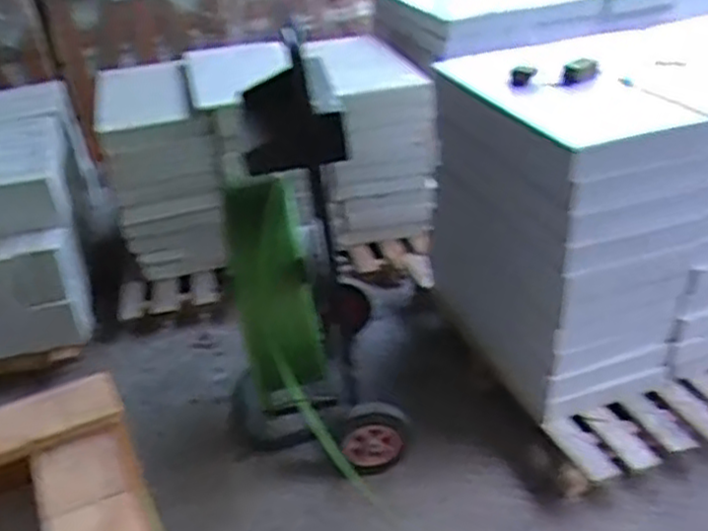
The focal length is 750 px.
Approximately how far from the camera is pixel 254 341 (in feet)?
5.44

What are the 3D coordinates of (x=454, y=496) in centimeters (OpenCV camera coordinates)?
(23.1, 53.4, 174.1)

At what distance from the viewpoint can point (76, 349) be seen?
2.37m

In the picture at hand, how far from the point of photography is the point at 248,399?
2023 mm

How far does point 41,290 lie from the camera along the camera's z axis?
2265 mm

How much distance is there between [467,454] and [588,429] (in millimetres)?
309

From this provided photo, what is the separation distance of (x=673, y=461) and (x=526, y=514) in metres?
0.36

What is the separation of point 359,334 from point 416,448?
543 millimetres

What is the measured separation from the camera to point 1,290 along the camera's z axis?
2249 mm

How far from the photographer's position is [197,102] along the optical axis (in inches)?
97.72

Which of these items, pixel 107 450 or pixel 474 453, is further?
pixel 474 453

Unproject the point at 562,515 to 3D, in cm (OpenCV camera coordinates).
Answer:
(47.0, 56.4, 170.0)

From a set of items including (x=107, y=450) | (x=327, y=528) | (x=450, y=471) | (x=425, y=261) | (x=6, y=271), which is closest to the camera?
(x=107, y=450)

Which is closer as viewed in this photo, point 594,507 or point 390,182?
point 594,507

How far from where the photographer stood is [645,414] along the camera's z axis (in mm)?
1864

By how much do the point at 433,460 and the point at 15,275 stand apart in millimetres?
1334

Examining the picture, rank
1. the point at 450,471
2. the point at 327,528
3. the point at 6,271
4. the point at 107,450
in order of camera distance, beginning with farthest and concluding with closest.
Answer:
the point at 6,271, the point at 450,471, the point at 327,528, the point at 107,450

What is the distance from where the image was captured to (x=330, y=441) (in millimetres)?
1648

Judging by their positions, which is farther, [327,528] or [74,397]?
[327,528]

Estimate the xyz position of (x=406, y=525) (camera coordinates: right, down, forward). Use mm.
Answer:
(115, 568, 1647)

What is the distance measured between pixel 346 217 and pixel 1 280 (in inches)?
49.77

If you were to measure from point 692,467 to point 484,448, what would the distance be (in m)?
0.49

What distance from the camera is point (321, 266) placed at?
2196mm
